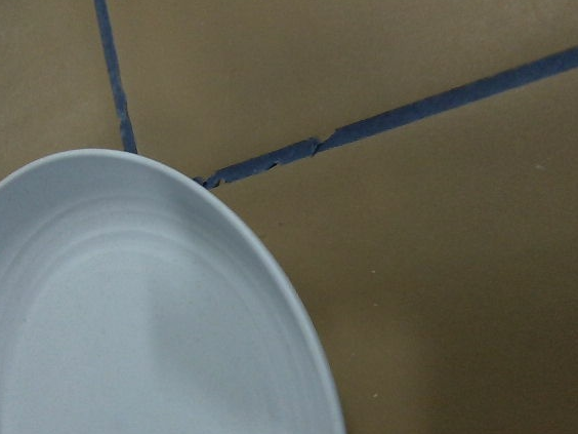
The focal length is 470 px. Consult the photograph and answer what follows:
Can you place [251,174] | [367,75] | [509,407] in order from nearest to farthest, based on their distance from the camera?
[509,407], [367,75], [251,174]

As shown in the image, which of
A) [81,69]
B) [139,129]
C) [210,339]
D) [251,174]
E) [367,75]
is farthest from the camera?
[81,69]

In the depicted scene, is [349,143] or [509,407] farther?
[349,143]

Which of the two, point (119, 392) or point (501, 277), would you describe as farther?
point (501, 277)

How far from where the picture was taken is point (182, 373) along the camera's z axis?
19.1 centimetres

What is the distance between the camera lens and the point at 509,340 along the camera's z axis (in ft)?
0.759

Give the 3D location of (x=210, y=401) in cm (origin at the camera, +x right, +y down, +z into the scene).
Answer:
(-3.1, 7.3, 18.6)

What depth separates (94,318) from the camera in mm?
208

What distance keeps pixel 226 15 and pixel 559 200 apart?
222mm

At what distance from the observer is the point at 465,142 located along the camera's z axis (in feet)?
0.796

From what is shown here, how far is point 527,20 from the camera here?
9.18 inches

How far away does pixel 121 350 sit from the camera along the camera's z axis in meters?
0.202

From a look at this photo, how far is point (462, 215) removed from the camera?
242 millimetres

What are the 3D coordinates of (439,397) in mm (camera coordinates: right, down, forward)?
(78, 94, 243)

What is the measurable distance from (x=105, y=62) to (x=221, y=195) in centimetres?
14.0

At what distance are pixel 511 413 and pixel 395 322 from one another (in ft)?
0.232

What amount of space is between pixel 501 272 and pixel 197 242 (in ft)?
0.492

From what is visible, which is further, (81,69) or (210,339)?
(81,69)

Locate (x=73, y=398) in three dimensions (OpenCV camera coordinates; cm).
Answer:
(-9.5, 8.0, 21.1)

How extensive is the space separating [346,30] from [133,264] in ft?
0.572

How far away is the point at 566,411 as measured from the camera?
0.723 ft

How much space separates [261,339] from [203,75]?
0.630 feet

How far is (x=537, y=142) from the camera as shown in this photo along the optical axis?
229 millimetres
